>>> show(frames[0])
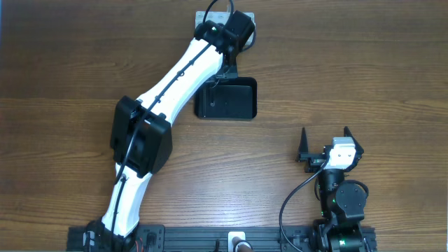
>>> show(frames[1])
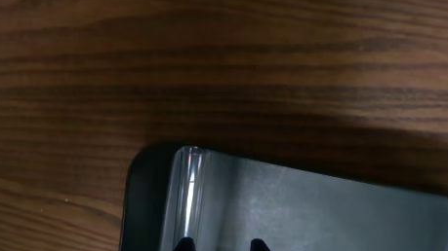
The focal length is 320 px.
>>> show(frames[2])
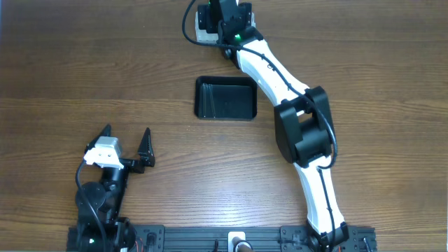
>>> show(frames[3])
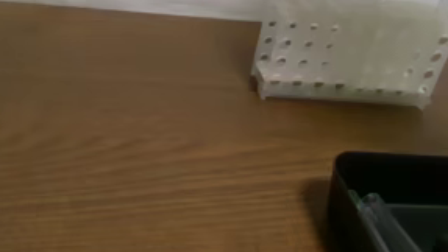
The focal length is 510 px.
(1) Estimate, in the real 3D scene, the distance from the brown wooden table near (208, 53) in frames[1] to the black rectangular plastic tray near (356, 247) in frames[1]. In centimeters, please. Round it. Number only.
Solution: 14
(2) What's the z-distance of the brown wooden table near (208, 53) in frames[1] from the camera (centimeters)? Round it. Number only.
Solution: 18
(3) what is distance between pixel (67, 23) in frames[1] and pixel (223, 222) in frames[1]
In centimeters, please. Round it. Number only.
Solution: 15
